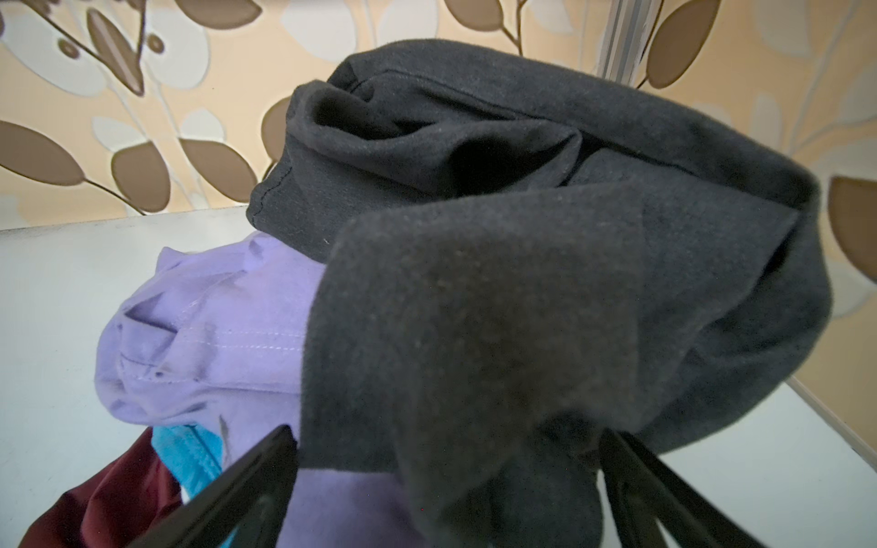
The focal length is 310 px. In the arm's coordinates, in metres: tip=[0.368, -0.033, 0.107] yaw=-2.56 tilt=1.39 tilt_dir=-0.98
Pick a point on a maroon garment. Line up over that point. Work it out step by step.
Maroon garment: pixel (105, 512)
Where the gripper would land: (450, 543)
Gap right in the picture ≈ -0.164 m
Gap up in the picture ≈ 0.007 m
Picture right, in the arm's axes = (cos(yaw), sin(yaw)) = (cos(-2.56), sin(-2.56)) = (-0.836, -0.549)
Picture up, in the arm's axes = (-sin(yaw), cos(yaw)) = (0.549, -0.836)
Move = gap right × picture right + gap up × picture up = -0.164 × (-0.836, -0.549) + 0.007 × (0.549, -0.836) = (0.141, 0.084) m
Goal = tip + move = (0.368, -0.033) + (0.141, 0.084) = (0.509, 0.051) m
Length of the move = √(0.141² + 0.084²) = 0.164 m
Lined up already (within 0.02 m)? 0.164 ≥ 0.02, so no
